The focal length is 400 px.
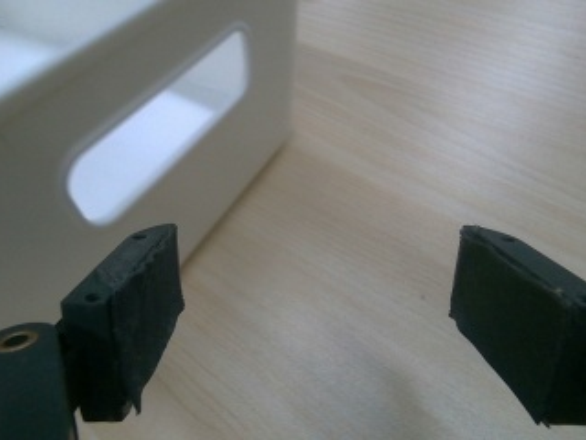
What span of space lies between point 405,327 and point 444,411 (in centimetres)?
2.8

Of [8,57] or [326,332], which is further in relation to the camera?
[8,57]

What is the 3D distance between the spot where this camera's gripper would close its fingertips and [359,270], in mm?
49

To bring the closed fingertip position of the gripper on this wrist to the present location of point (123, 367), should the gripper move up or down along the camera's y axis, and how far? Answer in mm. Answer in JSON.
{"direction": "down", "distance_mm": 18}

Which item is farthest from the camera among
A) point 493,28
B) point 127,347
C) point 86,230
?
point 493,28

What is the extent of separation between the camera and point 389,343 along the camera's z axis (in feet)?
0.45

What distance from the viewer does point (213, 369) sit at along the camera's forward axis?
0.13m

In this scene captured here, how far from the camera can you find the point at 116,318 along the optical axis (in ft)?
0.21

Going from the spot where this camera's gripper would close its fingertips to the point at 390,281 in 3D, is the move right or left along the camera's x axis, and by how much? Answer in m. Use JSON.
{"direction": "right", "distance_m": 0.032}

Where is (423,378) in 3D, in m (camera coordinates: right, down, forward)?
(0.043, 0.052, 0.131)

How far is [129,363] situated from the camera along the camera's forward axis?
67 mm

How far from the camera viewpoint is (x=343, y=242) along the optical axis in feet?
0.53

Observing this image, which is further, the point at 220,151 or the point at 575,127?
the point at 575,127

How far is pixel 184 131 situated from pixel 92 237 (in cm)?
12.3

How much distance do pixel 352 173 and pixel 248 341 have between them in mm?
90

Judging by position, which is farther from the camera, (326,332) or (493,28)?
(493,28)

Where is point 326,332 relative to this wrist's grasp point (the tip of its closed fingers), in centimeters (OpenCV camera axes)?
(0.7, 3.3, 2.8)

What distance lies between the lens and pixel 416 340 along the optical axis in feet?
0.45

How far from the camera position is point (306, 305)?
0.481 feet

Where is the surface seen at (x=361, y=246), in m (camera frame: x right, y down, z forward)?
(0.027, 0.011, 0.161)

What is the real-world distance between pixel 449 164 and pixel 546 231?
49 millimetres

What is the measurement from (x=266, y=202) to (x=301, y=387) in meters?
0.08

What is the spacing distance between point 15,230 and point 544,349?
0.10m

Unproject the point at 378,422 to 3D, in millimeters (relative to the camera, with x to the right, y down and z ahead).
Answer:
(26, 62, 123)

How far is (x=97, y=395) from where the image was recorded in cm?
6.5

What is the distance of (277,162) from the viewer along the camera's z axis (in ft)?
0.62

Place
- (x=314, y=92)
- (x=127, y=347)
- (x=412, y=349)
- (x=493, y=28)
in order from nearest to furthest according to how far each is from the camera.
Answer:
(x=127, y=347)
(x=412, y=349)
(x=314, y=92)
(x=493, y=28)
